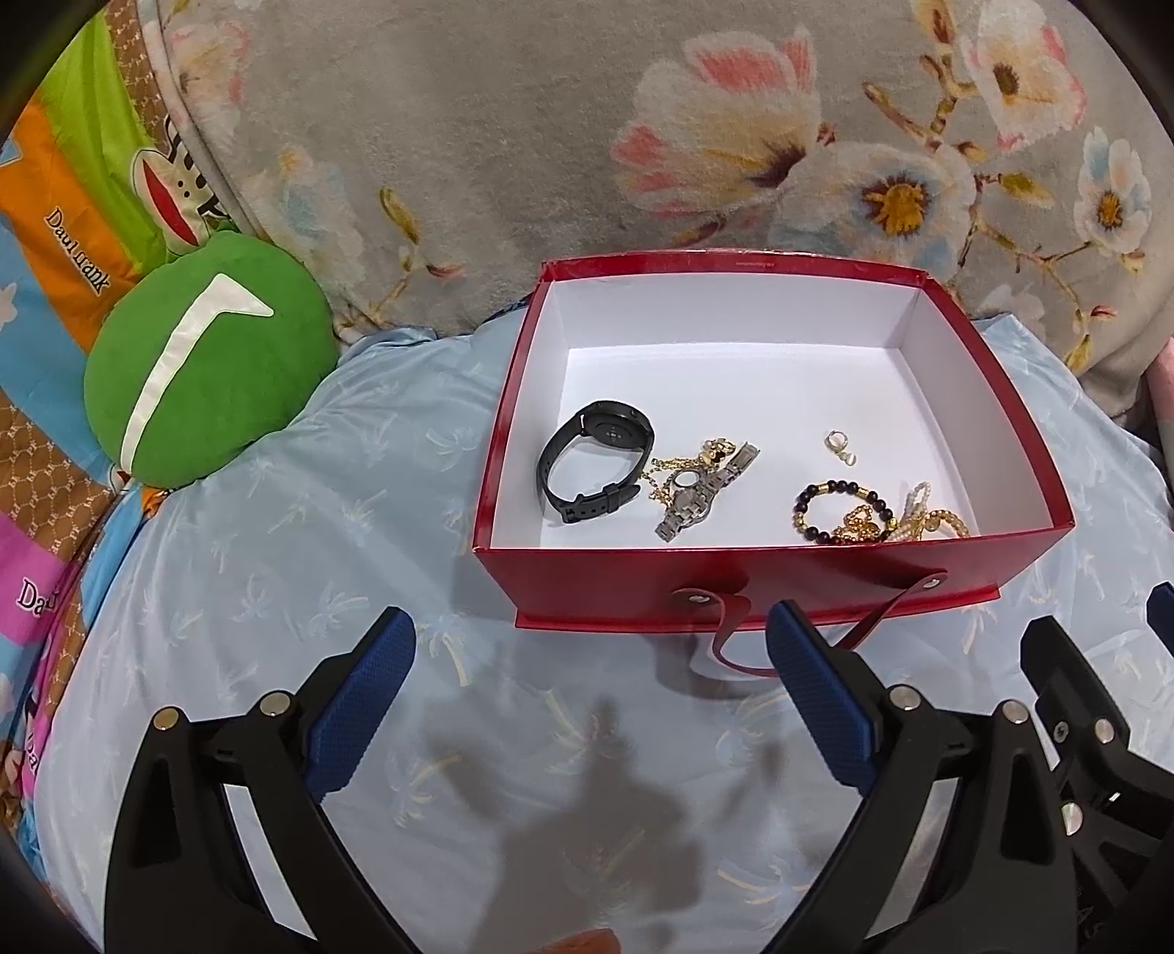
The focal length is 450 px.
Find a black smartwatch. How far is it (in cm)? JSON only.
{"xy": [617, 425], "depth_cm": 29.1}
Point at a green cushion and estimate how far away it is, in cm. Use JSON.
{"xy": [230, 382], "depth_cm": 38.8}
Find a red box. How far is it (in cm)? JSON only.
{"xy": [768, 349], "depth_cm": 35.5}
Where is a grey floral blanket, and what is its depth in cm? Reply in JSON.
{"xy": [425, 150], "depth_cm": 31.0}
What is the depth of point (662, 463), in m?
0.30
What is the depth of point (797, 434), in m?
0.30
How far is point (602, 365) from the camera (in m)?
0.37
